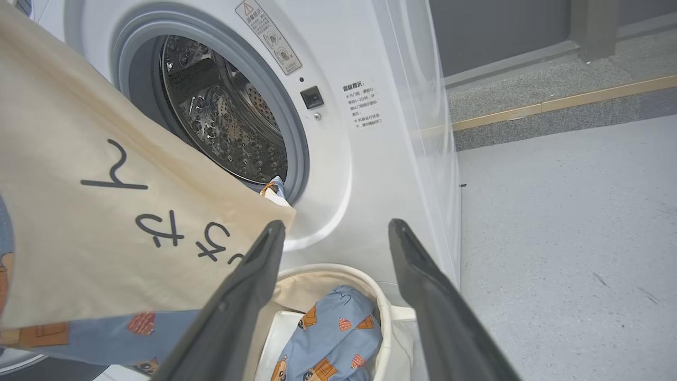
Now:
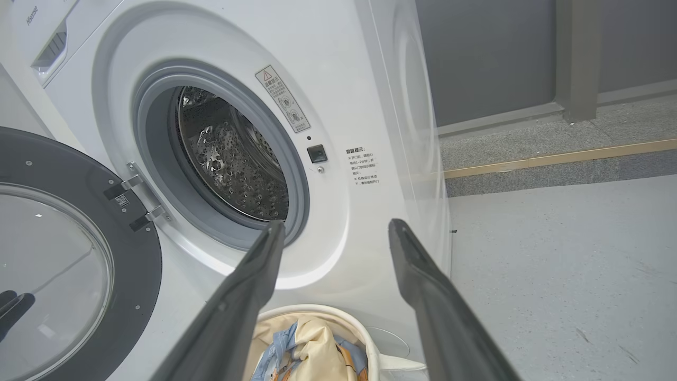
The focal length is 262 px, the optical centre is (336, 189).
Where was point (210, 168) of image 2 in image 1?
[206, 136]
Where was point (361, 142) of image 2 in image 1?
[359, 75]
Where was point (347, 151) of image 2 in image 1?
[344, 88]
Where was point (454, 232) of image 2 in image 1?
[463, 186]
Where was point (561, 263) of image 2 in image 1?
[577, 208]
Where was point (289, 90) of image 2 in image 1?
[274, 23]
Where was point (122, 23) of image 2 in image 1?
out of view
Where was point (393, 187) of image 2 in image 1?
[398, 128]
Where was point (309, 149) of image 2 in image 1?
[302, 93]
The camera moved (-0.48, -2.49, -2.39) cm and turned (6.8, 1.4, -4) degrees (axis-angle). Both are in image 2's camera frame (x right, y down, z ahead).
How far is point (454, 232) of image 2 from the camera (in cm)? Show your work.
Same point in image 1: (463, 186)
Lens distortion: small
Without the rotation = (463, 186) rotated by (-6.8, -1.4, 4) degrees = (455, 226)
Shift in y = 226 - 232 = -6 px, too small to triangulate
Depth ≈ 84.5 cm
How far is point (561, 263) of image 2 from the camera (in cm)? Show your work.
Same point in image 1: (577, 208)
Lens distortion: too large to triangulate
Depth ≈ 63.1 cm
